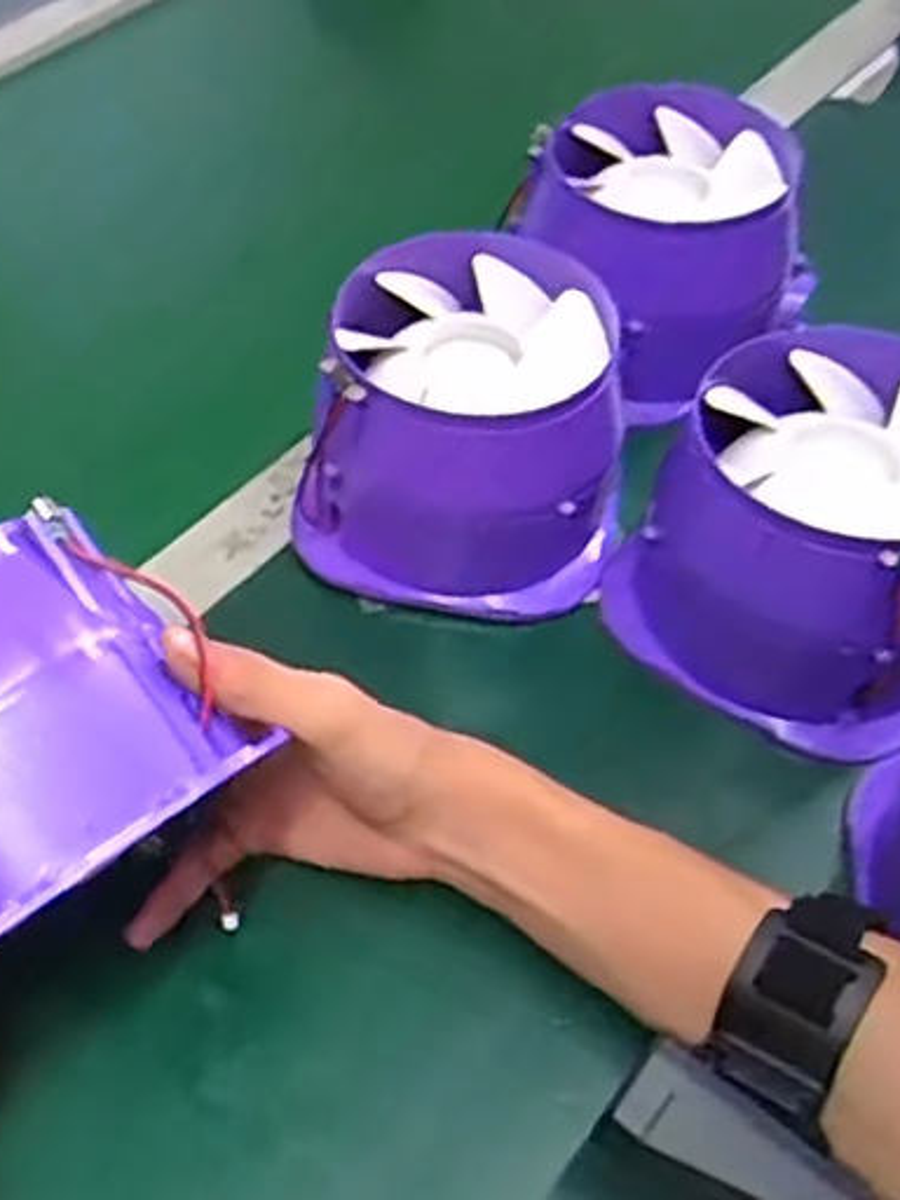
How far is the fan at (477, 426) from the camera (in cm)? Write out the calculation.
Endpoints: (461, 230), (461, 617)
Actual span ≈ 16.4 cm
Apparent span = 617 - 230 = 387 px
Focal length ≈ 1300 px
Depth = focal length · actual span / apparent span = 1300 · 16.4 / 387 = 55.1 cm
